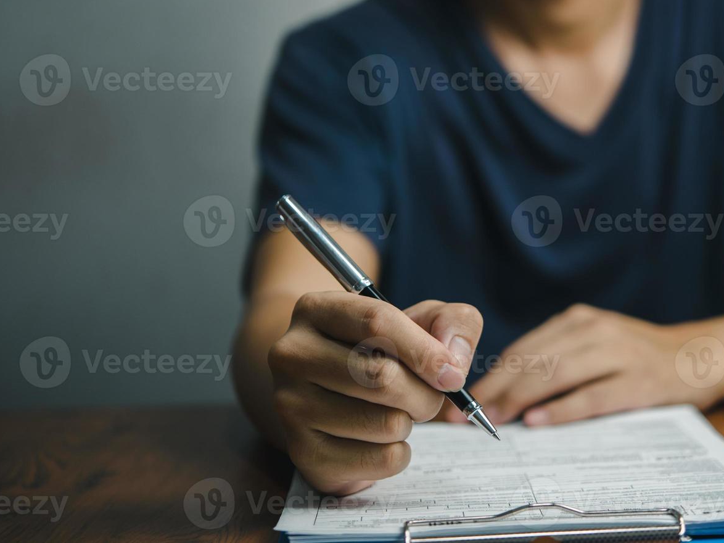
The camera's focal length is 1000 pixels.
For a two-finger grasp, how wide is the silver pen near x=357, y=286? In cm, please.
0.9 centimeters
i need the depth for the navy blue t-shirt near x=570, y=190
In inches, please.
28.5 inches
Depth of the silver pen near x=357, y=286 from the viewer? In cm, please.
42.5 centimeters
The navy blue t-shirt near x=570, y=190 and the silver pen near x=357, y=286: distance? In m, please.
0.323 meters
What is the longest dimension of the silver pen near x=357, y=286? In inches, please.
5.3 inches
